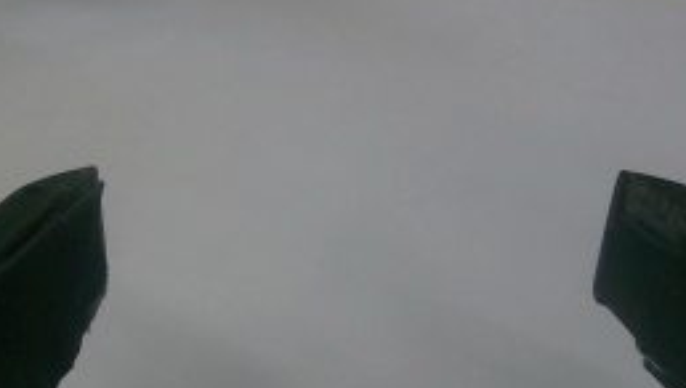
Which one is closer up, pixel <394, 298> or pixel <671, 208>? Answer in JSON.
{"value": "pixel <671, 208>"}

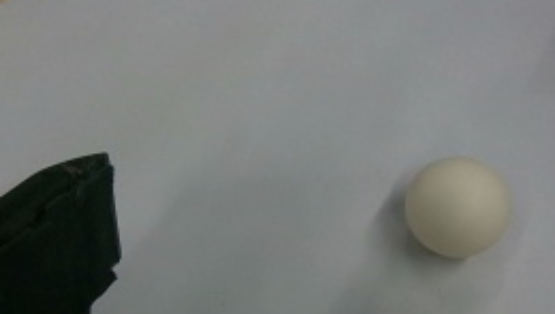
Which one is closer up, pixel <105, 238> or pixel <423, 304>? Answer in JSON.
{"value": "pixel <105, 238>"}

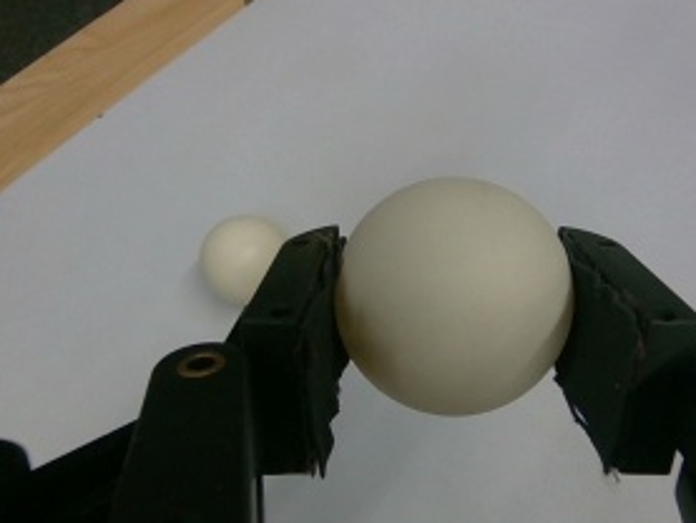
Which one is closer up, pixel <496, 18> or pixel <81, 333>? Answer in JSON.
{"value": "pixel <81, 333>"}

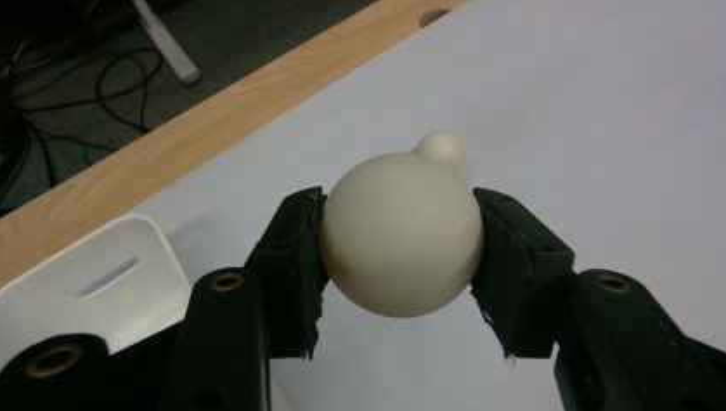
Which one is closer up, pixel <19, 203> or pixel <44, 56>? Answer in JSON.
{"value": "pixel <19, 203>"}

